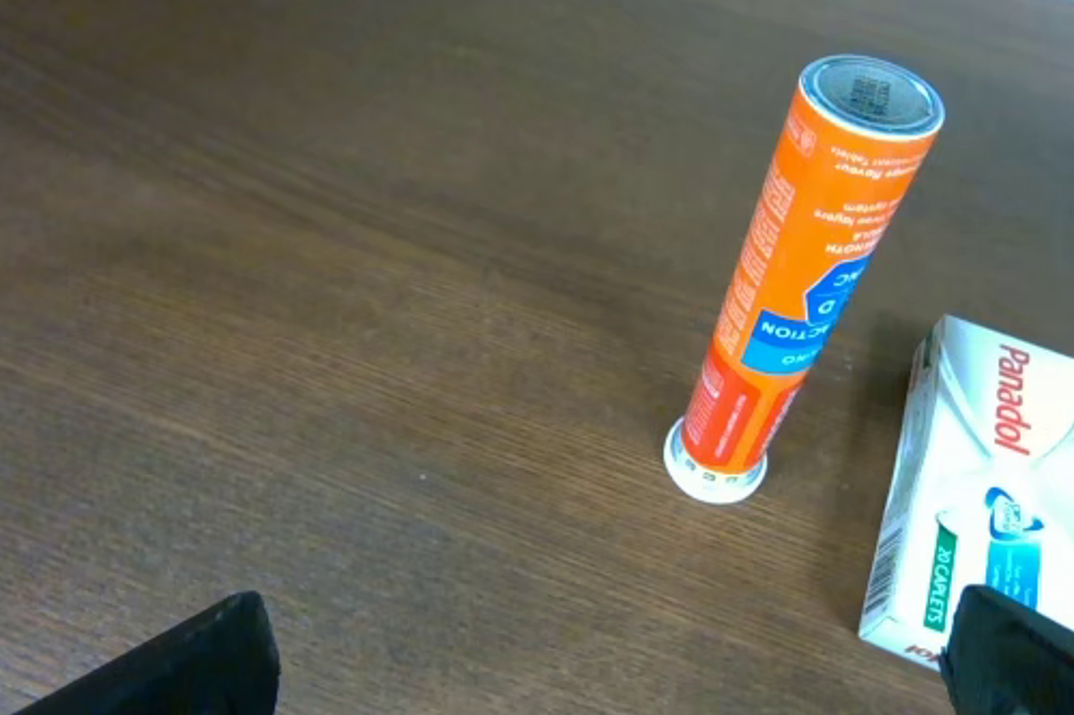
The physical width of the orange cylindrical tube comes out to 2.7 cm.
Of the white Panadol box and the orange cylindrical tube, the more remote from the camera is the white Panadol box.
